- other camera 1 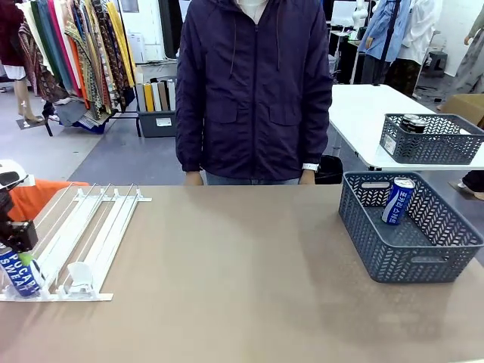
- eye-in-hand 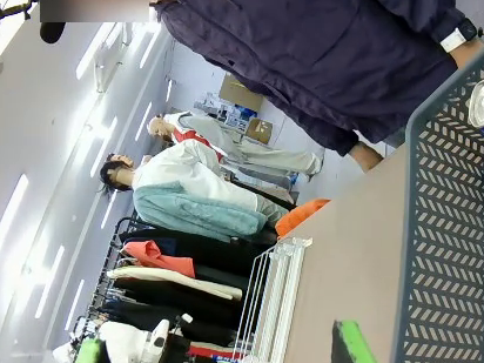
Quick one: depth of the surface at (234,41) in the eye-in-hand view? About 735 mm.
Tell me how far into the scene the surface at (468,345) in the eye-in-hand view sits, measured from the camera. About 413 mm.
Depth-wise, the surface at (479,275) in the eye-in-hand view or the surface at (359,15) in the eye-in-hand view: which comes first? The surface at (479,275) in the eye-in-hand view.
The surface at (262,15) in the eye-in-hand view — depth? About 655 mm.
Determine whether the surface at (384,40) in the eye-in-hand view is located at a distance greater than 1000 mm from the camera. No.
